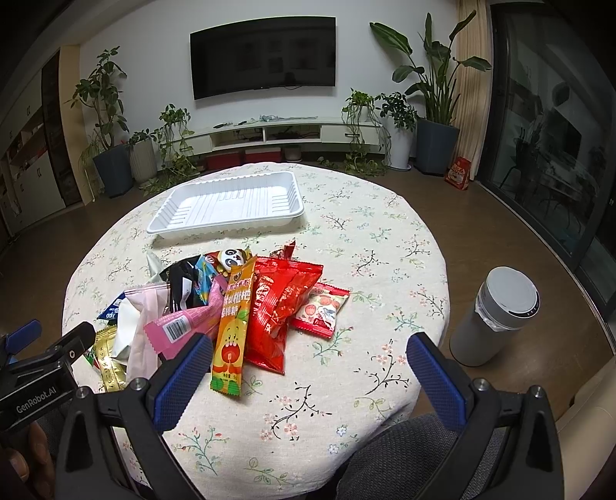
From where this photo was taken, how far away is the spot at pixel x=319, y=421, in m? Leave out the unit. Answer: 0.151
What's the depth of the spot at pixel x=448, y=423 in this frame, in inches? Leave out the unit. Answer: 2.2
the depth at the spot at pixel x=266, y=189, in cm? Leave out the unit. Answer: 49.0
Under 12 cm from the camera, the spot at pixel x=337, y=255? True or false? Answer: false
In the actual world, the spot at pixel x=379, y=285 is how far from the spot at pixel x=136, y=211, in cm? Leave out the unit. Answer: 57.7
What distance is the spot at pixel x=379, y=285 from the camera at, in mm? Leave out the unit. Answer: 261
